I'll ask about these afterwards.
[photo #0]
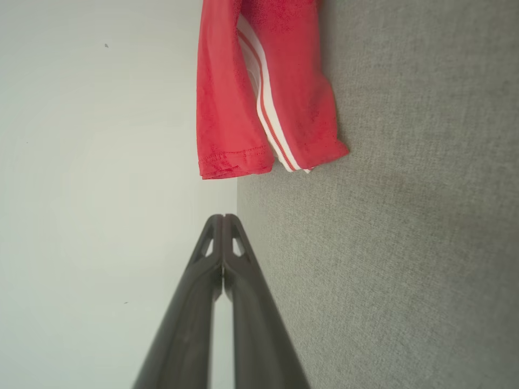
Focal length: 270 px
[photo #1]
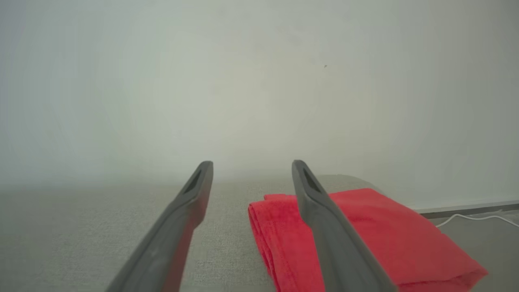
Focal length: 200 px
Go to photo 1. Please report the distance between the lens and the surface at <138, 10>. 35.7 centimeters
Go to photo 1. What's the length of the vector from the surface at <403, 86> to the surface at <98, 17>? 64.4 centimeters
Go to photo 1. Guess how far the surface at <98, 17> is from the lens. 35.8 centimeters
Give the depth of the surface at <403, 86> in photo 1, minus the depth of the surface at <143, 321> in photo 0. -13.9 centimeters
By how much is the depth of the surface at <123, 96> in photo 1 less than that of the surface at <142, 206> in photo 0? 9.5 centimeters
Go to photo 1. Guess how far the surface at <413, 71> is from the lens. 43.4 centimeters
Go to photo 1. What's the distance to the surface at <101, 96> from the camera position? 43.3 centimeters
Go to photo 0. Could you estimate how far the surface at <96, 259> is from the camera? 52.2 centimeters
